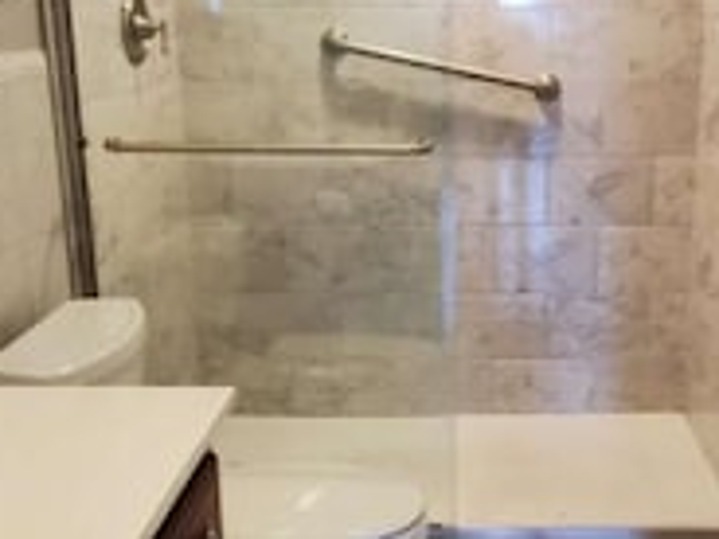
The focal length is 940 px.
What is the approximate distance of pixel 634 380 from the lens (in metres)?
2.88

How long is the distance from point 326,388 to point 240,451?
299 mm

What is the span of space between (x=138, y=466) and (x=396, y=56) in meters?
1.72

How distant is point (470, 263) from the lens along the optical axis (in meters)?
2.86

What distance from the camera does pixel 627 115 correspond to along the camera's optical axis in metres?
2.69

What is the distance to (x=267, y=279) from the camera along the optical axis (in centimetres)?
248

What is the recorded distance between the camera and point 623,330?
9.37ft

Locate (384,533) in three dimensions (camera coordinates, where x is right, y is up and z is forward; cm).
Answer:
(5, -44, 160)

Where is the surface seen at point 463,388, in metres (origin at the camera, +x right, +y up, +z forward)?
(0.35, -0.37, 2.96)

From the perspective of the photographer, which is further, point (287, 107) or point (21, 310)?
point (287, 107)

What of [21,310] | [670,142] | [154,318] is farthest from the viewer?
[670,142]

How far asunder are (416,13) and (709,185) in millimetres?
952

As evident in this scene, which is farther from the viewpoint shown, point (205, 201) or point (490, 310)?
point (490, 310)

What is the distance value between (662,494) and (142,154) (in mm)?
1545

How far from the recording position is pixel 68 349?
5.55 feet

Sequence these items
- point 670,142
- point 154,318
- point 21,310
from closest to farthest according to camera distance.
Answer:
point 21,310
point 154,318
point 670,142

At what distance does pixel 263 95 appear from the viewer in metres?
2.45

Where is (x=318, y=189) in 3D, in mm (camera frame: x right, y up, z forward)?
(-86, 206, 2433)

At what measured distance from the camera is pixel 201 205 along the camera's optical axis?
96.3 inches

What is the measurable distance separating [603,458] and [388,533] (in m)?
1.19

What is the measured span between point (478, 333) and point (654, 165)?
0.74 m

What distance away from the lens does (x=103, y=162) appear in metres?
2.21

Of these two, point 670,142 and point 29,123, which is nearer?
point 29,123
